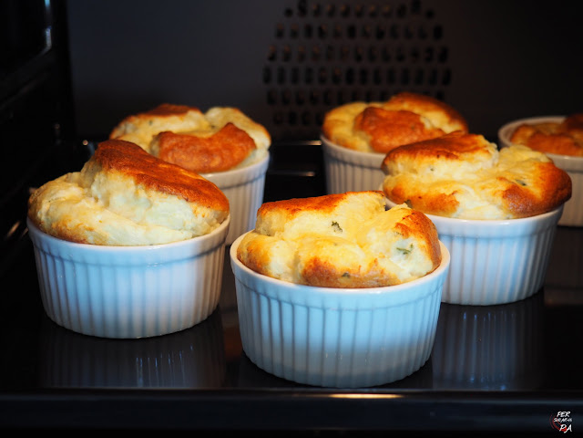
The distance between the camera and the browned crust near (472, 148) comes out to 24.3 in.
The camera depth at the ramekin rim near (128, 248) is 21.2 in.
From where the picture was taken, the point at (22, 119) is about 25.2 in away.
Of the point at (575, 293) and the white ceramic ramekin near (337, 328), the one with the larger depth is the point at (575, 293).
